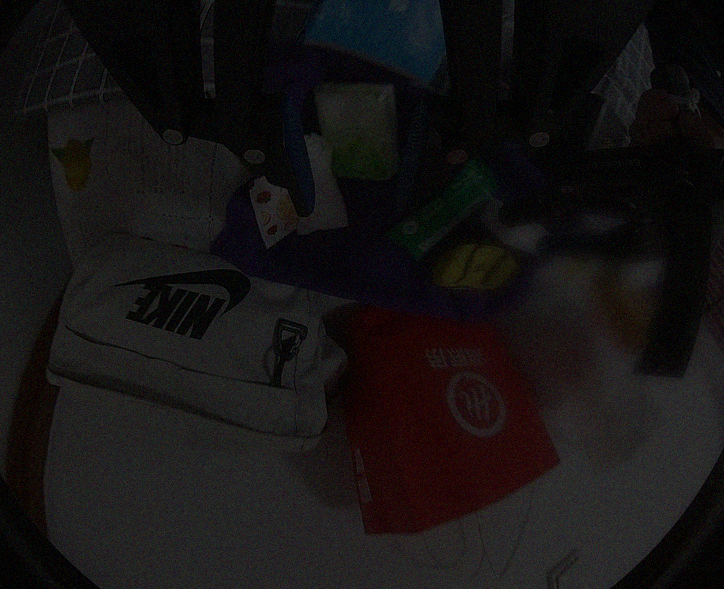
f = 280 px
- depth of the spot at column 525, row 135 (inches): 2.6
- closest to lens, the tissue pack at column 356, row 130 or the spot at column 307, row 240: tissue pack at column 356, row 130
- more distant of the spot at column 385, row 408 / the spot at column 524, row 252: spot at column 524, row 252
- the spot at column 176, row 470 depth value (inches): 9.2
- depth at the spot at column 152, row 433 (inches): 7.8
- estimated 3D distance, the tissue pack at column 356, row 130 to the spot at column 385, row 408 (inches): 9.4
